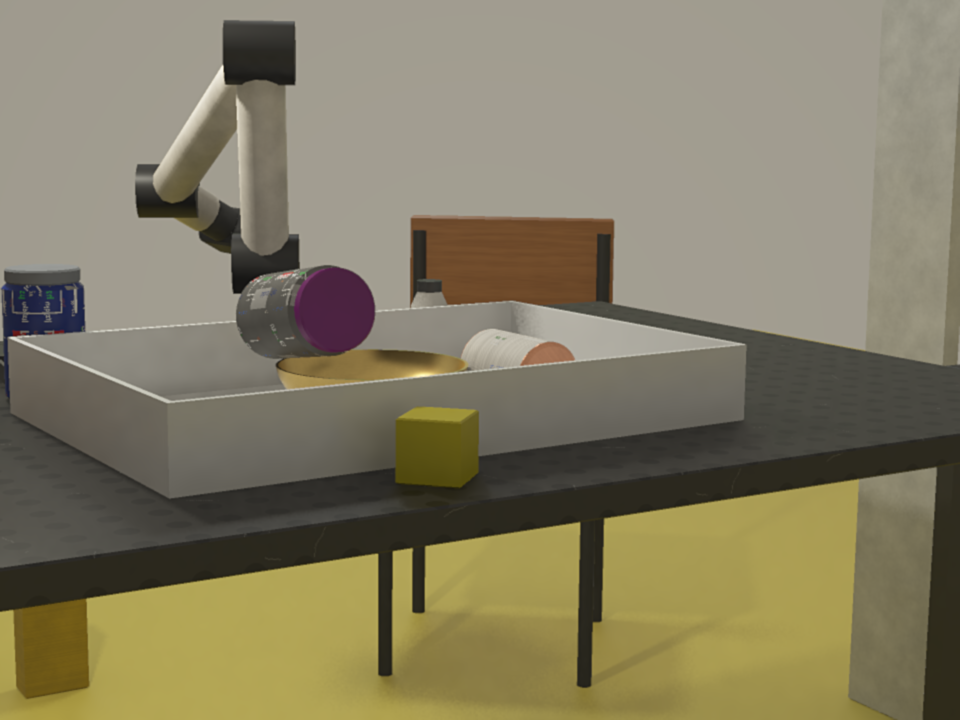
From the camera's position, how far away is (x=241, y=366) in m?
1.66

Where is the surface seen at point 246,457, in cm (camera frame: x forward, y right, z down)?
(123.4, -18.5, 7.7)

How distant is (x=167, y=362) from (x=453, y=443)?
484 mm

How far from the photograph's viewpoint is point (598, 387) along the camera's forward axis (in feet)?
4.67

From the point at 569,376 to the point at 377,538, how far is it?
1.026 ft

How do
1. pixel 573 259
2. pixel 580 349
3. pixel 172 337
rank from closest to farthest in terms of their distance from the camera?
1. pixel 172 337
2. pixel 580 349
3. pixel 573 259

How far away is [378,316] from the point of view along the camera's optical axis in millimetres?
1742

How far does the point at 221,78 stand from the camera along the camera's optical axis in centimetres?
183.9

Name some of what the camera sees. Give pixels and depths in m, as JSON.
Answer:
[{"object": "jar", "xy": [305, 313], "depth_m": 1.422}]

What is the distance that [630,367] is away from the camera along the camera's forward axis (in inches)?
56.77

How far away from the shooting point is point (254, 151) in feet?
5.99

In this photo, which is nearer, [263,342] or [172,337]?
[263,342]

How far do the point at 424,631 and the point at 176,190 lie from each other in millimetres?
1416

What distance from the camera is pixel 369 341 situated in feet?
5.71

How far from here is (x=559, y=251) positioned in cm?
318.7

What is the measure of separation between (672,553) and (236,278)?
7.030 ft

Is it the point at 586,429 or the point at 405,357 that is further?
the point at 405,357

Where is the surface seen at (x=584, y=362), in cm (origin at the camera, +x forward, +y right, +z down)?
(141.1, 9.5, 0.2)
